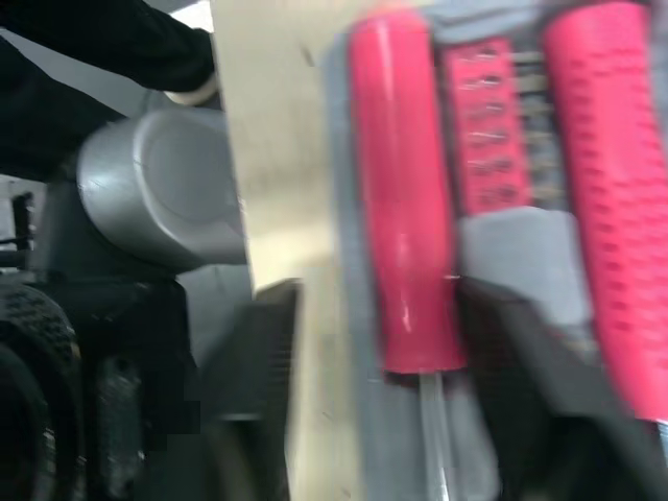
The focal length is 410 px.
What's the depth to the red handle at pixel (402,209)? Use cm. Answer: roughly 10.3 centimeters
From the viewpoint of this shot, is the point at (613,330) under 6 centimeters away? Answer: no
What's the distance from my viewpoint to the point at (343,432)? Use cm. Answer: roughly 12.2 centimeters
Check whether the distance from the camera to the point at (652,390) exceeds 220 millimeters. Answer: no
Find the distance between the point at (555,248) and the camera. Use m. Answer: roughly 0.101 meters
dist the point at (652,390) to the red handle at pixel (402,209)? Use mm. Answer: roughly 71 millimeters
